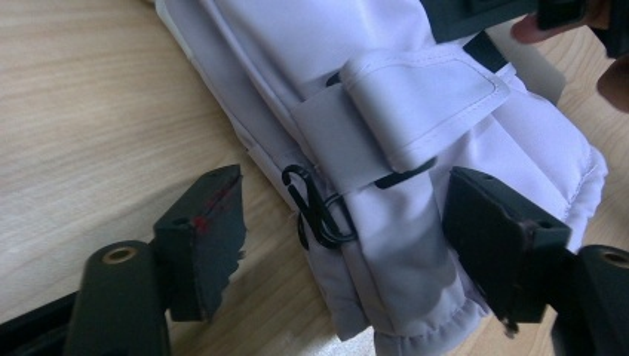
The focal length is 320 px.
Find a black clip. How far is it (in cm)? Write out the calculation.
Location: (331, 238)
Edges: (305, 170), (331, 248)
Span in the image = √((331 − 305)² + (248 − 170)²) = 82 px
Physical span ≈ 2.3 cm
Depth = focal length × physical span ÷ span in the image = 320 × 2.3 ÷ 82 = 9.0 cm
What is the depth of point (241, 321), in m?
0.103
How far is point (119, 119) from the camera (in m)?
0.111
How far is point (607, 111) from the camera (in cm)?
25.7
